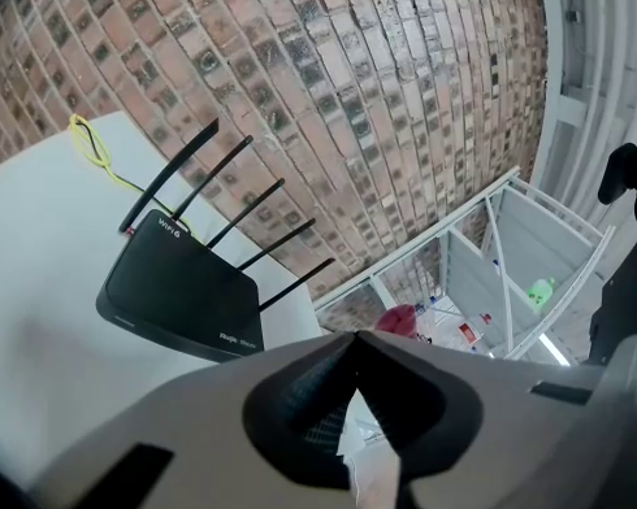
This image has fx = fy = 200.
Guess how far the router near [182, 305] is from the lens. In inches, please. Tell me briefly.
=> The router near [182, 305] is at a depth of 9.7 in.
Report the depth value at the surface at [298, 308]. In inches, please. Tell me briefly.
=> Measured from the camera, the surface at [298, 308] is 26.4 in away.
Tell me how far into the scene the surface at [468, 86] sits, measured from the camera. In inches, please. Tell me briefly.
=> The distance between the lens and the surface at [468, 86] is 16.1 in.
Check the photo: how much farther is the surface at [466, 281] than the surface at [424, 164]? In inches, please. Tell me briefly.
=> The difference in camera distance, the surface at [466, 281] minus the surface at [424, 164], is 13.5 in.
